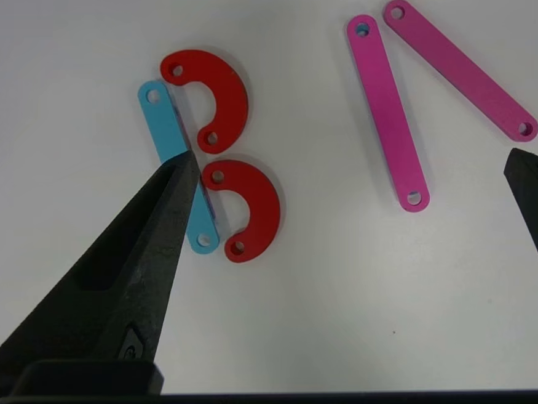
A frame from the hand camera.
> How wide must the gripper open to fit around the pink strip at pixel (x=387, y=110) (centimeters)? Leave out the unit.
2
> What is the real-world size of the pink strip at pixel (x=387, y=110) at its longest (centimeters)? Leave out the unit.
13
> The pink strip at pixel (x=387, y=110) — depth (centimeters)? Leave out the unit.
26
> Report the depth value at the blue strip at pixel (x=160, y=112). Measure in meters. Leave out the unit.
0.26
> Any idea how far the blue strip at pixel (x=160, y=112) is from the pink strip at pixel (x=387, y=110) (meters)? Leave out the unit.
0.15
